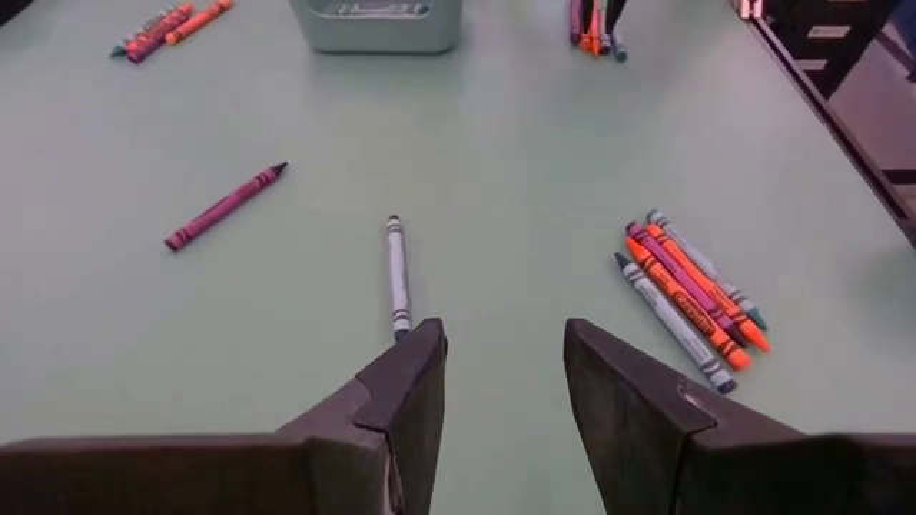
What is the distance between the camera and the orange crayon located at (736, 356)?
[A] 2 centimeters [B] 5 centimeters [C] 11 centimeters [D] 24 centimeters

[D]

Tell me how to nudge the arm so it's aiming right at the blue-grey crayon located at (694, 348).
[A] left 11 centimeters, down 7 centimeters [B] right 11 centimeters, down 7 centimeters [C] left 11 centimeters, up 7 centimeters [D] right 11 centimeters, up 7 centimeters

[B]

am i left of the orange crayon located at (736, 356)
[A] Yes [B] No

[A]

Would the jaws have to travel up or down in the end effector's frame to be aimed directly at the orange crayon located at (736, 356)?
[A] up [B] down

[B]

